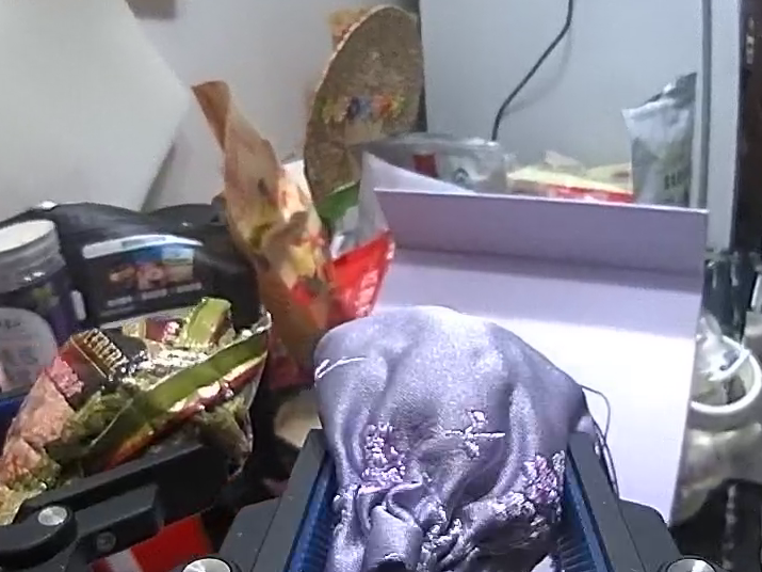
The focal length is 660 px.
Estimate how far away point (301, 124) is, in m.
0.879
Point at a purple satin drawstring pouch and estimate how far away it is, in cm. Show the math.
Pixel: (448, 424)
Opposite edges: (331, 457), (551, 538)
Apparent size = √((551 - 331)² + (538 - 457)²) = 234 px
True size ≈ 3.7 cm
Distance from the camera = focal length × true size / apparent size = 660 × 3.7 / 234 = 10.4 cm
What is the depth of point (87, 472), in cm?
13.7
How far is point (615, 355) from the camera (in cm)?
39.3
